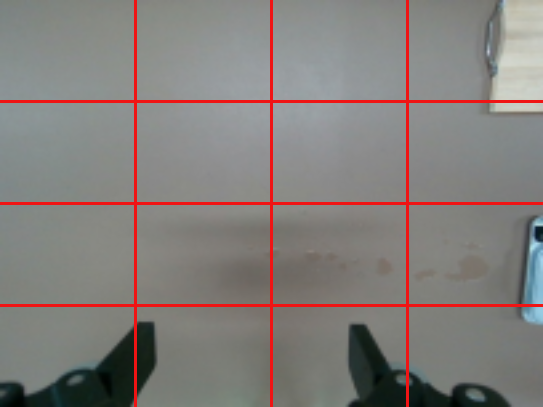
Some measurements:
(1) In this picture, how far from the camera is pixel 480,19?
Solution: Around 0.536 metres.
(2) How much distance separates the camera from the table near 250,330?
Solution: Its depth is about 0.642 metres.
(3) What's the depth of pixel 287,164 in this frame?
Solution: The depth is 0.585 metres.
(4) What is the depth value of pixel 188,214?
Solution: 0.605 metres from the camera.
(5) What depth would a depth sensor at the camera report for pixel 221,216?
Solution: Looks like 0.604 metres.
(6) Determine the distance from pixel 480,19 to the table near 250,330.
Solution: Roughly 0.679 metres.
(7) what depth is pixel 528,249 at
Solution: 0.589 metres or so.
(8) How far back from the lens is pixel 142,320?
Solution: 0.643 metres.
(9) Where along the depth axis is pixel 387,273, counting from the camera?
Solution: Close to 0.616 metres.
